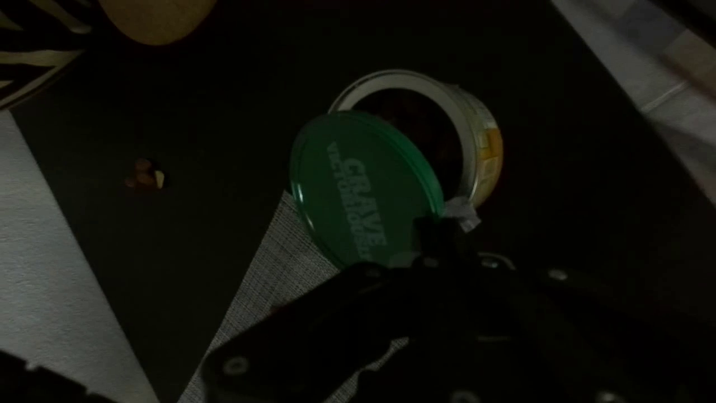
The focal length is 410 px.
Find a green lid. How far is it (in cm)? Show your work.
Pixel: (364, 179)
Edges: (326, 114), (399, 256)
Span in pixels = √((399 − 326)² + (256 − 114)²) = 160 px
Real span ≈ 6.9 cm
Depth = focal length × real span / span in pixels = 410 × 6.9 / 160 = 17.7 cm
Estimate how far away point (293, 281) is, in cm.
32.5
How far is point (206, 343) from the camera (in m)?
0.392
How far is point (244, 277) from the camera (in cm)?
35.2
